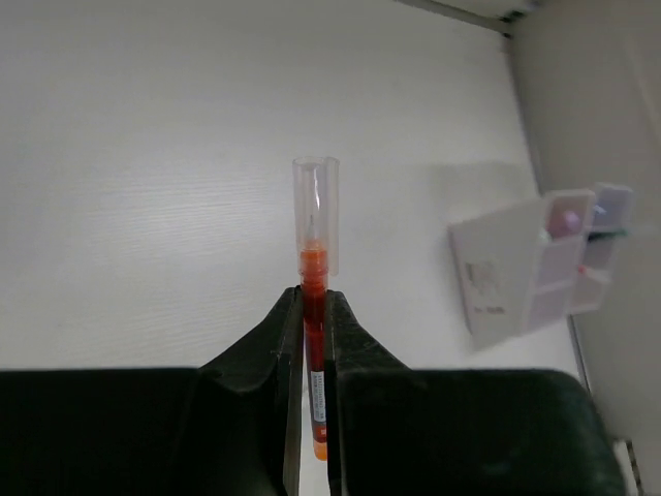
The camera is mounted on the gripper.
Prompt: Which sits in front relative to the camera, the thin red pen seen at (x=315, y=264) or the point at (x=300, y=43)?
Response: The thin red pen seen at (x=315, y=264), by the look of it.

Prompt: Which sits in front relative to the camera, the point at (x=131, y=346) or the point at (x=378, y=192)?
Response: The point at (x=131, y=346), by the look of it.

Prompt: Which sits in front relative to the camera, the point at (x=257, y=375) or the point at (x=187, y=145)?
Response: The point at (x=257, y=375), by the look of it.

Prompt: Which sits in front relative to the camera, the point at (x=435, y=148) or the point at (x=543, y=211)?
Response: The point at (x=543, y=211), by the look of it.

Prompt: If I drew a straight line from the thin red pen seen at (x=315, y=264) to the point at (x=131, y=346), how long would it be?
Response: Straight line: 23.3 cm.

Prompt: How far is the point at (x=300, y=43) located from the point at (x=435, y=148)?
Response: roughly 21.4 cm

